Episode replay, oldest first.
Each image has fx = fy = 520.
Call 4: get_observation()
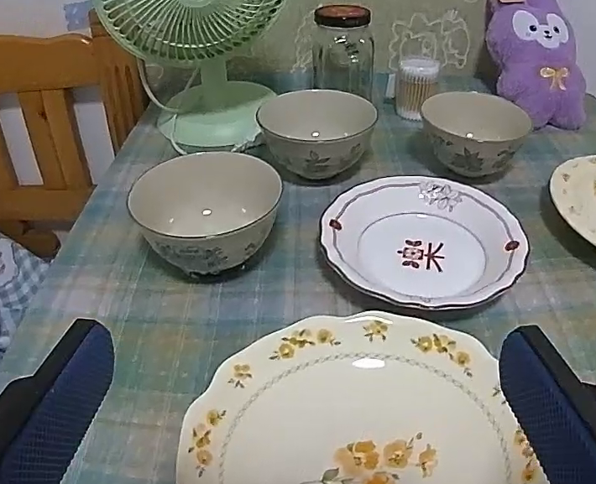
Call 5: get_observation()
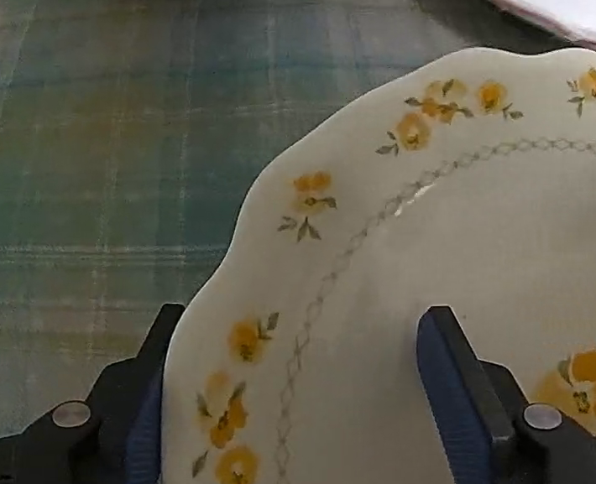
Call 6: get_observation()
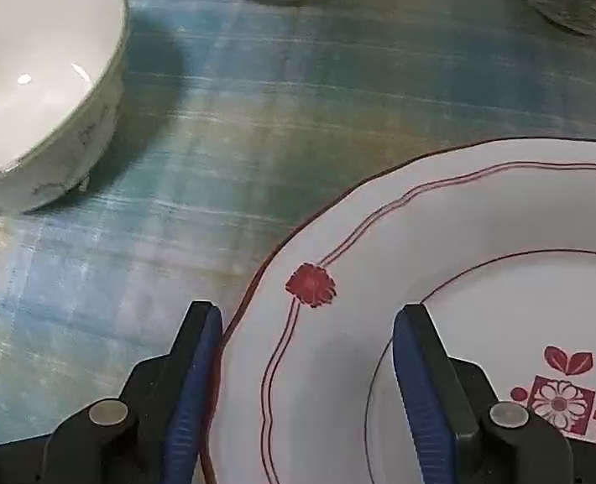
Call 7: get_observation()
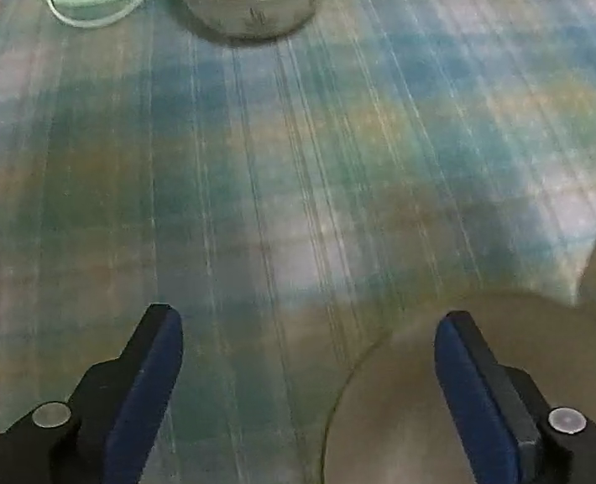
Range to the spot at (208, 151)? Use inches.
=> 12.3 in.
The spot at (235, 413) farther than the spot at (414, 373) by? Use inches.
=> 2.7 in.
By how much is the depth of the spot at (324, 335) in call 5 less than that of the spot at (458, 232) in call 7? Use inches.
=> 6.7 in.
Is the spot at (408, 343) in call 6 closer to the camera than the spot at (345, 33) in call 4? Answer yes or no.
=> Yes.
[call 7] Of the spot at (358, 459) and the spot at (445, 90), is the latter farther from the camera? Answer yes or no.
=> Yes.
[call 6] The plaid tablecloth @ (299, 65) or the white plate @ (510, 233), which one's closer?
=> The white plate.
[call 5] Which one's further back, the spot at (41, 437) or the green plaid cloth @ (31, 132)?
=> The green plaid cloth @ (31, 132).
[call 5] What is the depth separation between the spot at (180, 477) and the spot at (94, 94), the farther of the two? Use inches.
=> 3.2 in.
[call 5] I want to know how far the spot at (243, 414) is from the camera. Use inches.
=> 4.0 in.
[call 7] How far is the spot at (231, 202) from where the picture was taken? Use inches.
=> 11.7 in.
